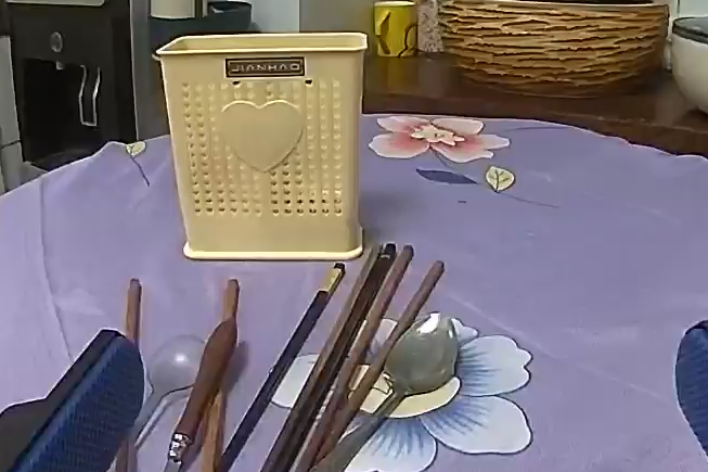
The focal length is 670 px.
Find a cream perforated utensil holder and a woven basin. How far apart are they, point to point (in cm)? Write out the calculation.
Cream perforated utensil holder: pixel (264, 112), depth ≈ 43.8 cm
Woven basin: pixel (523, 39), depth ≈ 93.1 cm
Gap across the image ≈ 28.6 cm
Depth gap = 93.1 - 43.8 = 49.3 cm
Distance = √(gap across the image² + depth gap²) = √(28.6² + 49.3²) = 57.0 cm
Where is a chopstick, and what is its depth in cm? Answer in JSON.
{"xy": [336, 273], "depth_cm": 44.5}
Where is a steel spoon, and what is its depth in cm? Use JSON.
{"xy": [421, 361], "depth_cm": 34.0}
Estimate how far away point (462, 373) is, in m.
0.346
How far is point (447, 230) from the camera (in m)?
0.526
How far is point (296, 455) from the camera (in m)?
0.279
